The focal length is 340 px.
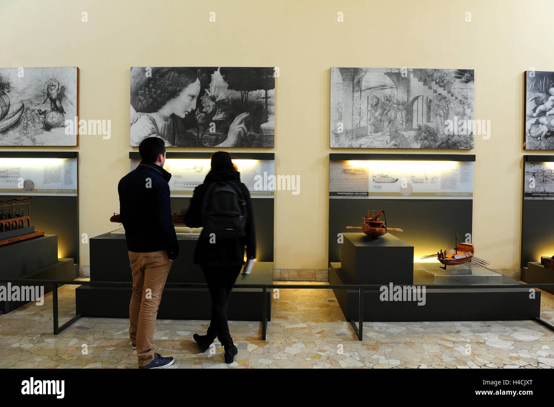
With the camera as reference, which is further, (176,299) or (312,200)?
(312,200)

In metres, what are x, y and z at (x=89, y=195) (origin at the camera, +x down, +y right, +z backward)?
(-0.14, -3.51, -6.36)

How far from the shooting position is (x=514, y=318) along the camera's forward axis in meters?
4.47

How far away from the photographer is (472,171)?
246 inches

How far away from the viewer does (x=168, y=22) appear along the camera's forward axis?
620 centimetres

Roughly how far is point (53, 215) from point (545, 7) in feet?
32.3

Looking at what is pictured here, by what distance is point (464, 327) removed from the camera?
4.24m

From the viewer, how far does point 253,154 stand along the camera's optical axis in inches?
240

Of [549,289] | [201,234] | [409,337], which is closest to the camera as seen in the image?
[201,234]

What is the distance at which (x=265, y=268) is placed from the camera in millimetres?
5422

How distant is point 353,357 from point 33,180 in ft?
20.9

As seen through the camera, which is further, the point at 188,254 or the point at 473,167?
the point at 473,167

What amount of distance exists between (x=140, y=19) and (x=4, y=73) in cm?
270

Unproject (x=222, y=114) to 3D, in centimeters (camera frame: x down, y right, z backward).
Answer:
(-160, -98, -615)

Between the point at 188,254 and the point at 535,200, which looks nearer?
the point at 188,254

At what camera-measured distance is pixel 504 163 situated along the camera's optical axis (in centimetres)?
629

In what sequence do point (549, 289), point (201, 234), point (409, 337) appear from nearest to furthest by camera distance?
point (201, 234) → point (409, 337) → point (549, 289)

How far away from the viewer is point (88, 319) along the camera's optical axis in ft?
14.3

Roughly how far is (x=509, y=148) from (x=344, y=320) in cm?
464

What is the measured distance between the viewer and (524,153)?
6297 mm

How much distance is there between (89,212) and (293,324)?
448 centimetres

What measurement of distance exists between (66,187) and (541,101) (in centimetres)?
886

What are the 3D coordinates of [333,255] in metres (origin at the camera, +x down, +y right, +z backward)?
(0.96, 1.05, -6.28)
